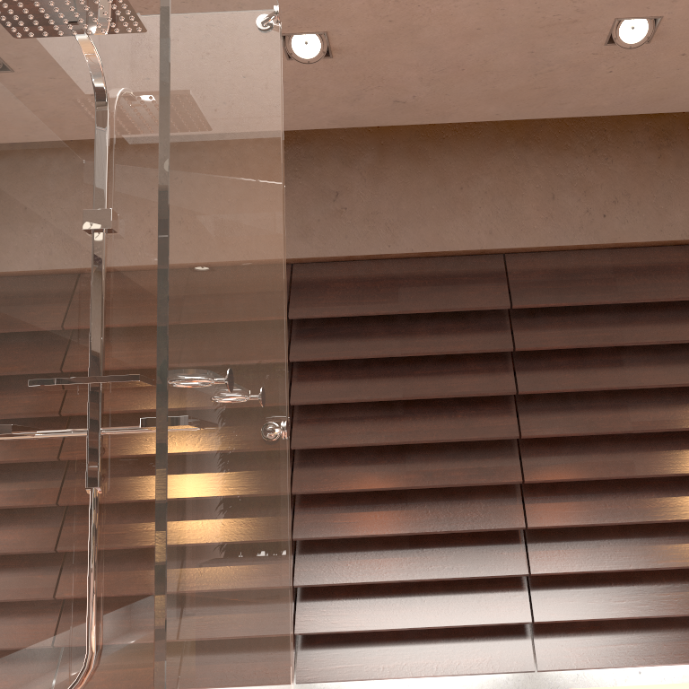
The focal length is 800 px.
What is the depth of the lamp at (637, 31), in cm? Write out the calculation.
Endpoints: (605, 44), (662, 17)
Actual span: about 22.1 cm
Span in the image = sqrt((662 - 605)^2 + (44 - 17)^2) = 63 px
Distance from the camera = focal length * actual span / span in the image = 800 * 22.1 / 63 = 280.6 cm
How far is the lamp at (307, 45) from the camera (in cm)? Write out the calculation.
Endpoints: (283, 49), (329, 46)
Actual span: about 16.2 cm
Span in the image = sqrt((329 - 283)^2 + (49 - 46)^2) = 46 px
Distance from the camera = focal length * actual span / span in the image = 800 * 16.2 / 46 = 281.7 cm
